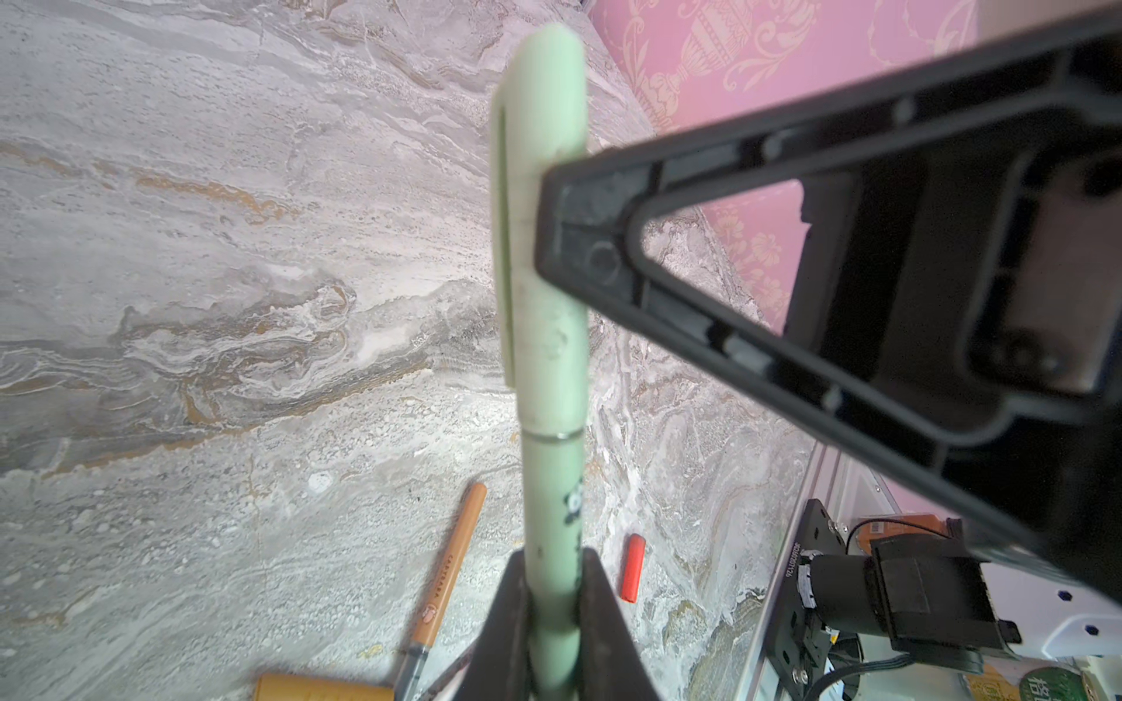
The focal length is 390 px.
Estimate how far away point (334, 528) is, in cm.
20.4
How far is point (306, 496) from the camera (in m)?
0.201
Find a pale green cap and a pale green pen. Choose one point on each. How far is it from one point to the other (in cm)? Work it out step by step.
Pale green cap: pixel (525, 243), depth: about 5.9 cm
Pale green pen: pixel (554, 504), depth: about 6.8 cm
Gap in the image plane: about 4.0 cm
Depth gap = 6.8 - 5.9 = 0.9 cm
Straight-line distance = sqrt(gap in the image plane^2 + depth gap^2) = sqrt(4.0^2 + 0.9^2) = 4.1 cm
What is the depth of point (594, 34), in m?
0.575
